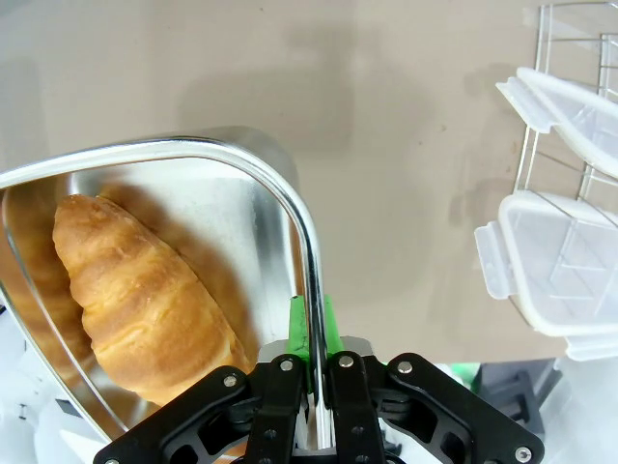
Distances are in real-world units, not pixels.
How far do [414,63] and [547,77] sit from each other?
119 mm

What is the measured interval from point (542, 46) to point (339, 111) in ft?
0.707

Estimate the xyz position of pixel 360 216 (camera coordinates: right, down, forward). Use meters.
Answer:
(0.050, -0.022, 0.341)

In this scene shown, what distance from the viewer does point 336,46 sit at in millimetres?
271

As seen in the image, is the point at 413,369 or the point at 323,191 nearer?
the point at 413,369

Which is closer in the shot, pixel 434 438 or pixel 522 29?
pixel 434 438

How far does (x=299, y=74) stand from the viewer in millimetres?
283

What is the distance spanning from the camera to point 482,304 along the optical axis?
0.382 metres

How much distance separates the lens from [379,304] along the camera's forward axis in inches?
15.26

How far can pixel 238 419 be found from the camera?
94 millimetres

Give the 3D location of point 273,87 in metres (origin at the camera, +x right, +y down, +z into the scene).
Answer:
(-0.031, -0.133, 0.290)

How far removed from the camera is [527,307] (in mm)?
212

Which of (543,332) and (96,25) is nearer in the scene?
(543,332)

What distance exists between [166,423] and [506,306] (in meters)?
0.415

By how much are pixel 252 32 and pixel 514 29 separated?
0.791 feet

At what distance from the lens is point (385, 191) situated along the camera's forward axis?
328mm

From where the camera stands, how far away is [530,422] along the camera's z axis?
138.1 centimetres
